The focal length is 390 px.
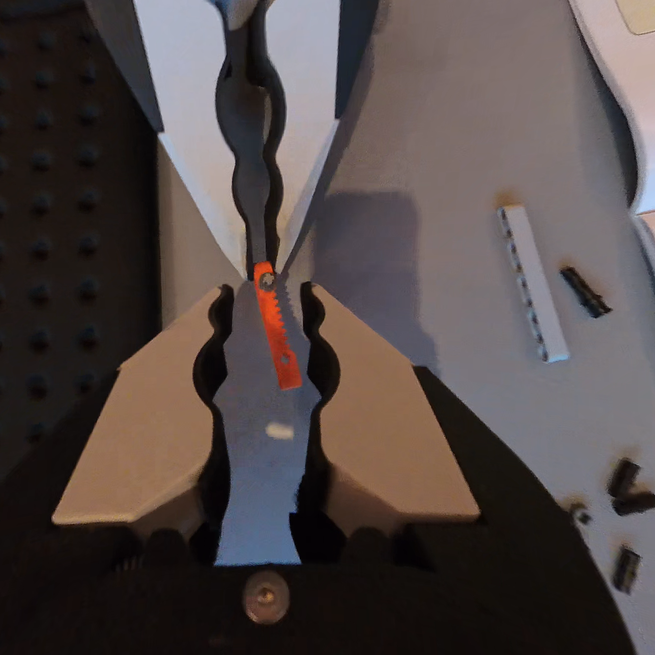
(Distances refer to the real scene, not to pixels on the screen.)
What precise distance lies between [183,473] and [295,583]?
0.090 ft

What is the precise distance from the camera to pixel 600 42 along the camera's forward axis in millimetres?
194

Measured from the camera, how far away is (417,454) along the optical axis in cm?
7.7

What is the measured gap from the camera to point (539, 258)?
0.191 meters

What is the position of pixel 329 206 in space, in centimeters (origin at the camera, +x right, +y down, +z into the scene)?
(-0.1, -5.9, 19.3)

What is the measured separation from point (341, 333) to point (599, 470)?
144mm

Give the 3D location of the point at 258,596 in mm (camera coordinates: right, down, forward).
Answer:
(-10, 36, 52)

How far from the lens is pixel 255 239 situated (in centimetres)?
18.6

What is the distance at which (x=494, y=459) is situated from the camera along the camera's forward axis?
0.256 feet

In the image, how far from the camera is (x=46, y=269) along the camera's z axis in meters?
0.166

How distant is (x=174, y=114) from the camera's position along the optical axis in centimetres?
12.1

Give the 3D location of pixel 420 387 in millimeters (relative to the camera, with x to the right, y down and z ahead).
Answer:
(20, 14, 93)

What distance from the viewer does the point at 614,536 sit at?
18.1 centimetres

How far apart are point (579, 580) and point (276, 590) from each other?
0.043 meters

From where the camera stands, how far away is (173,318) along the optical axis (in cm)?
18.7

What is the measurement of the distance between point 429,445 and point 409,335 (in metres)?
0.112

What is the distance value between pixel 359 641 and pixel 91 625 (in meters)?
0.032
